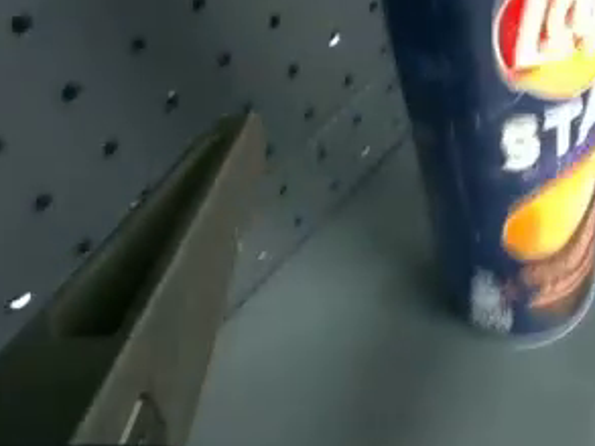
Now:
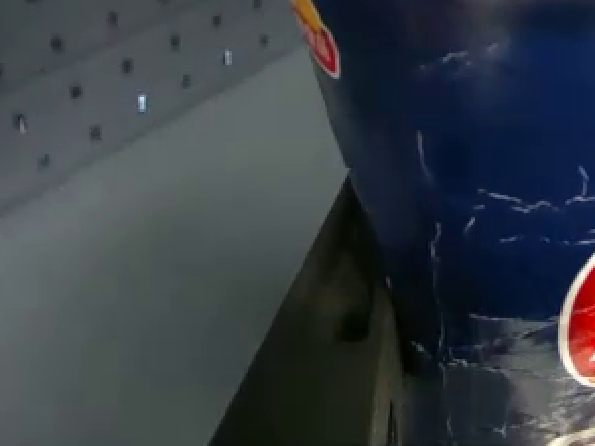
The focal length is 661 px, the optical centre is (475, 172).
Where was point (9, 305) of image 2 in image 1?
[317, 372]
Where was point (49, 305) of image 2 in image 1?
[354, 368]
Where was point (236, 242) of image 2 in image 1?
hidden
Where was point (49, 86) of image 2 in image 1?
[303, 157]
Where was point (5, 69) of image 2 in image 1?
[272, 152]
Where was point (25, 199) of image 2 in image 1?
[288, 265]
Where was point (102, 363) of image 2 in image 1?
[426, 421]
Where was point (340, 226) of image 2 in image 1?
on the gripper
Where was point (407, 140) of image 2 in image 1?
on the gripper
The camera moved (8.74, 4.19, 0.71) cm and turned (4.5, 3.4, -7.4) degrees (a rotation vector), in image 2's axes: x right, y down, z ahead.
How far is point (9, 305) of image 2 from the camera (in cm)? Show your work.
In image 1: (317, 372)
Lens distortion: small
With the camera's turn undone = (317, 372) rotated by (-4.5, -3.4, 7.4) degrees = (241, 408)
Parallax in x = 241 − 9 = 232 px
Pixels from centre = 241 − 475 = -234 px
Depth = (focal length × move right − pixels from centre × move ahead) / parallax = (661 × 8.74 − (-234) × 0.71) / 232 = (5777.14 − (-166.14)) / 232 = 5943.28 / 232 = 25.6 cm
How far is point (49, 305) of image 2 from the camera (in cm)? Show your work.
In image 1: (354, 368)
Lens distortion: small
With the camera's turn undone = (354, 368) rotated by (-4.5, -3.4, 7.4) degrees = (280, 408)
Parallax in x = 280 − 49 = 231 px
Pixels from centre = 280 − 475 = -195 px
Depth = (focal length × move right − pixels from centre × move ahead) / parallax = (661 × 8.74 − (-195) × 0.71) / 231 = (5777.14 − (-138.45)) / 231 = 5915.59 / 231 = 25.6 cm
